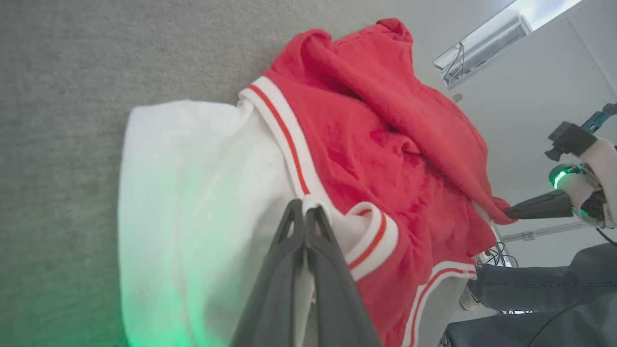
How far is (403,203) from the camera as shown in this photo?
0.612 ft

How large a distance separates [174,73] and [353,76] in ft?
0.373

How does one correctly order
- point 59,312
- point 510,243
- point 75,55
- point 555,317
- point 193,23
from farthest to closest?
point 510,243 → point 555,317 → point 193,23 → point 75,55 → point 59,312

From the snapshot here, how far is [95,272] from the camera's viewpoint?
0.073 meters

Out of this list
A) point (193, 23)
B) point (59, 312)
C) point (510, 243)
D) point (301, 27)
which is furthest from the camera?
point (510, 243)

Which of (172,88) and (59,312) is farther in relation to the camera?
(172,88)

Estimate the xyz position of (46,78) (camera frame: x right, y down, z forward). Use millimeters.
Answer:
(-94, -32, 80)

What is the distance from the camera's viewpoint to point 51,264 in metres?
0.067

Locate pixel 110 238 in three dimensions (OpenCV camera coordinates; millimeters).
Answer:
(-66, 24, 78)

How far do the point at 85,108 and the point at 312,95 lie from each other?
0.115 metres

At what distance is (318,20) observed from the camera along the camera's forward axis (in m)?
0.222

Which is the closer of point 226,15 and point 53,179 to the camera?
point 53,179

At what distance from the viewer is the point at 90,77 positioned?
8.9cm

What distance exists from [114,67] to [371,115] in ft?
0.530

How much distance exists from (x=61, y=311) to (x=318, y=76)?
0.173 meters

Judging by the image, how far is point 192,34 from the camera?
126 mm

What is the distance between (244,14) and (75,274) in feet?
0.541

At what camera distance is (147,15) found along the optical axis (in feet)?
0.375

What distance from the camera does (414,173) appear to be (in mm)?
206

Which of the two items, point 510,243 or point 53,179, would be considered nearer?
point 53,179

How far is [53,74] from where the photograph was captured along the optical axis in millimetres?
82

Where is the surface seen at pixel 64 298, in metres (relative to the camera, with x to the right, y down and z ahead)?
(-0.073, 0.040, 0.067)

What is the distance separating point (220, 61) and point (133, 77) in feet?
0.148
